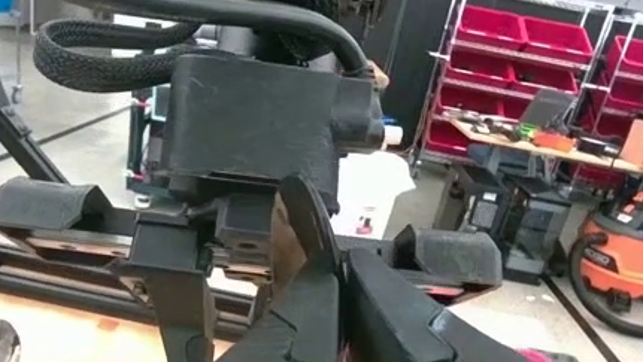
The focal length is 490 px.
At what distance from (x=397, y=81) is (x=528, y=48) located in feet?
3.43

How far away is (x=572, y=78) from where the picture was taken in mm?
3997

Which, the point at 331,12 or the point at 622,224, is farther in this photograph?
the point at 622,224

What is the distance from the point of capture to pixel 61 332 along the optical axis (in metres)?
0.49

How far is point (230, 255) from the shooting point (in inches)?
6.50

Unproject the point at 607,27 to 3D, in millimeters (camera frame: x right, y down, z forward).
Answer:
(2304, -1241, 4031)

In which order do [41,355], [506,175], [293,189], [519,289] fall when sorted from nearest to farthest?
[293,189] → [41,355] → [519,289] → [506,175]

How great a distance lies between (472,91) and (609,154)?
140.8 cm

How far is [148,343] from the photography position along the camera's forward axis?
0.51 m

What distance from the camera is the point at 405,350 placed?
0.06 meters

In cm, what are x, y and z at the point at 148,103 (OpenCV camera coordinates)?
(-92.4, -41.3, 250.5)

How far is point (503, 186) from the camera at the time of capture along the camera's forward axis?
2786 mm

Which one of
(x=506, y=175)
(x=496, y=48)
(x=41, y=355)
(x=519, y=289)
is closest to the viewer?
(x=41, y=355)

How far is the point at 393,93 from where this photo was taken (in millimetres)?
4186

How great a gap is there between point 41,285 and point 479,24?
4.01 meters

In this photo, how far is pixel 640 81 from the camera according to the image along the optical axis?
415.5 centimetres

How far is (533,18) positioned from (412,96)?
110.3 cm

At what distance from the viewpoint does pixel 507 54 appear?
3917mm

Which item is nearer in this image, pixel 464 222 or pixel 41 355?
pixel 41 355

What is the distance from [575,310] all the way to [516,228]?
0.51 metres

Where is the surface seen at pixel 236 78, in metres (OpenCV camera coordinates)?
(-0.024, -0.028, 0.131)

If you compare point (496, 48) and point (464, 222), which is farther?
point (496, 48)

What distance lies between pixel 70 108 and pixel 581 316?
3917 millimetres
